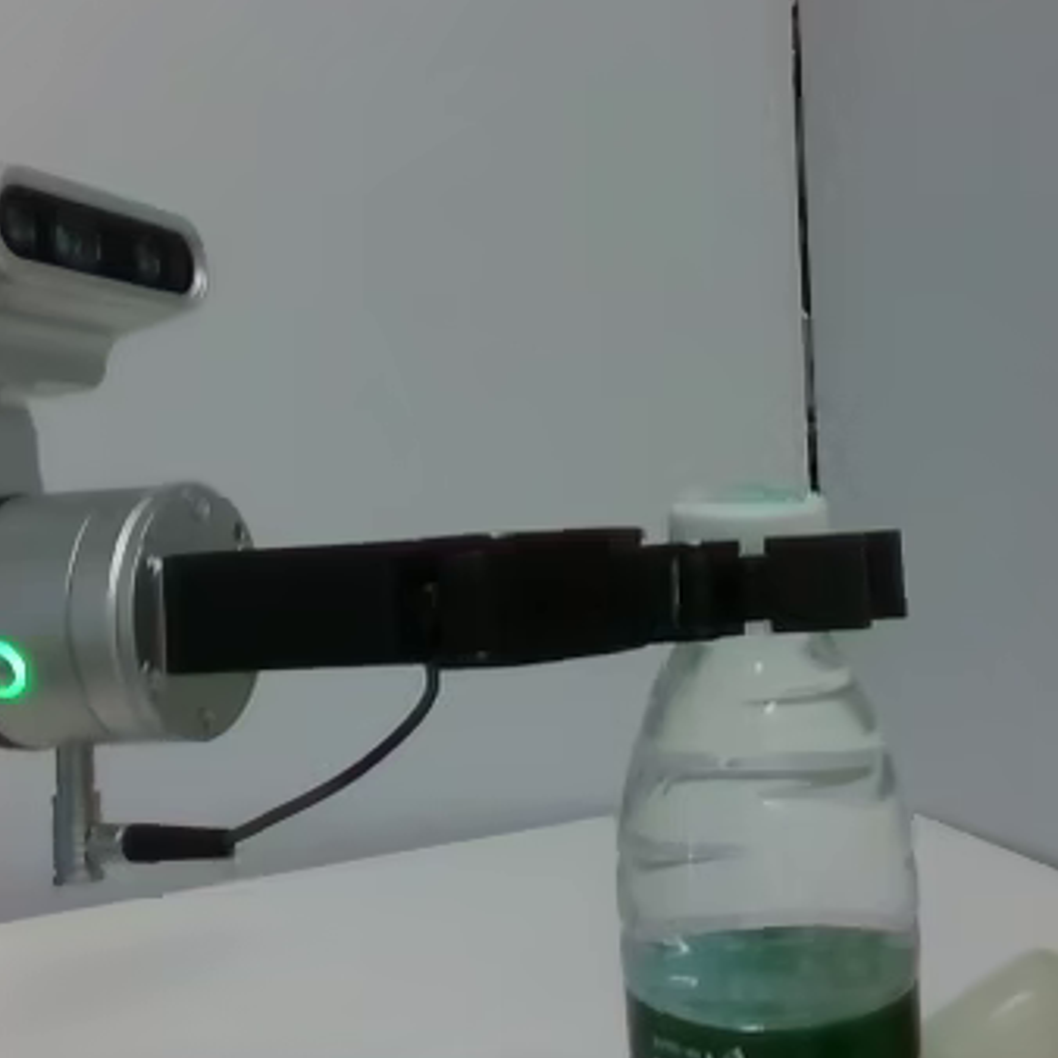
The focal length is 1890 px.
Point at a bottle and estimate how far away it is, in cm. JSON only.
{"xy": [768, 878], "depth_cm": 37.8}
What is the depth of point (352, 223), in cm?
82.6
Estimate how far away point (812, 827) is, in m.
0.381
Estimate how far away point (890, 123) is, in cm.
83.6
